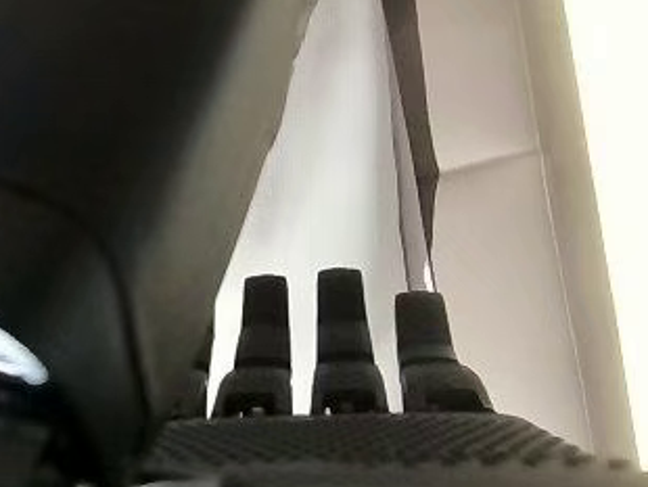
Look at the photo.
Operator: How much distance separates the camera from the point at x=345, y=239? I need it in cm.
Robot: about 40.7 cm
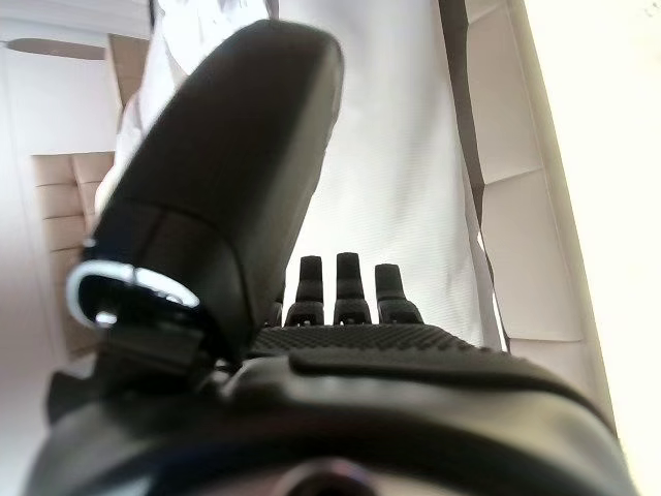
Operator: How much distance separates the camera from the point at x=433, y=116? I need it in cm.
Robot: about 39.2 cm
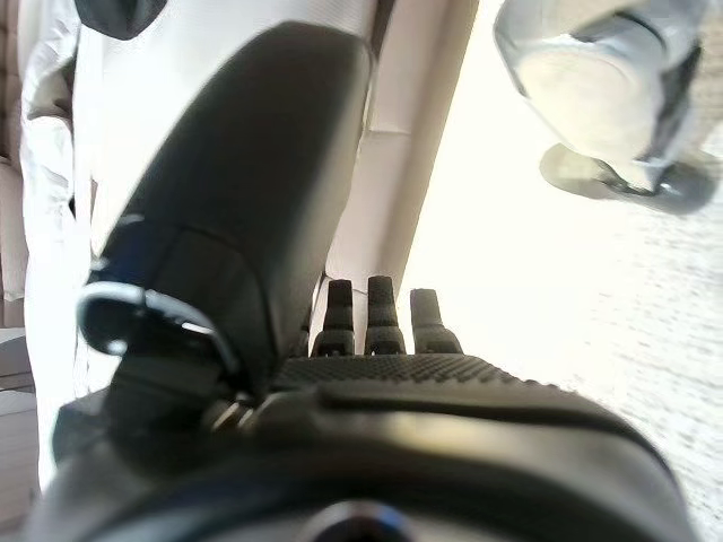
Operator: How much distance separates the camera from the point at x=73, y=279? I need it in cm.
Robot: about 69.5 cm
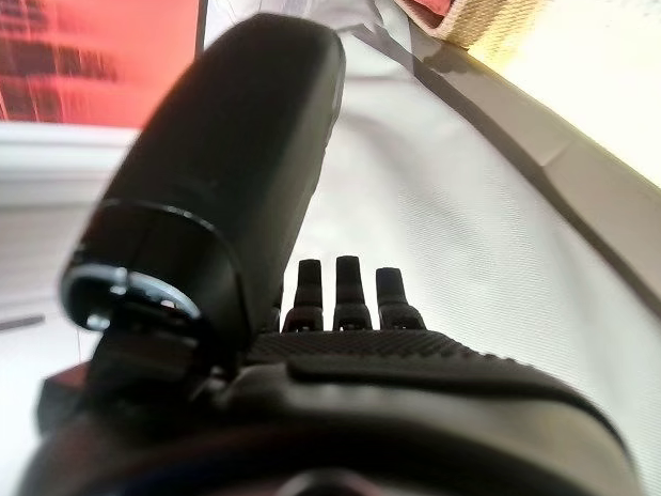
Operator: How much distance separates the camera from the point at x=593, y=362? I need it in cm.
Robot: about 29.8 cm
